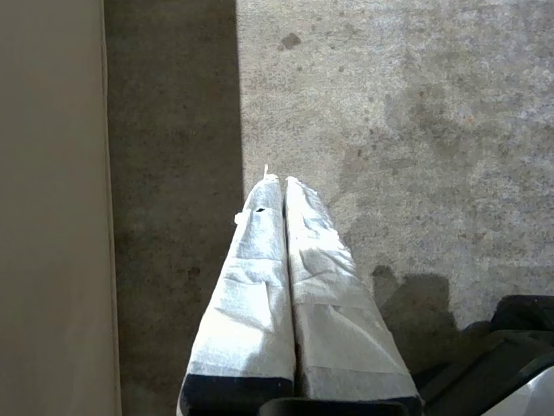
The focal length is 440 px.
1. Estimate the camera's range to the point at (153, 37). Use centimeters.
Maybe 56.5 cm.
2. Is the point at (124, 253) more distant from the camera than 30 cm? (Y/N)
Y
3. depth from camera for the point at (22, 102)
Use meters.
Approximately 0.248 m.
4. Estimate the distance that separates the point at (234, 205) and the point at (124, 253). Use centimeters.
It's about 16.2 cm.
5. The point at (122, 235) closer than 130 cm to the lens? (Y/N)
Y
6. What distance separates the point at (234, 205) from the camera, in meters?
0.575 m, roughly.
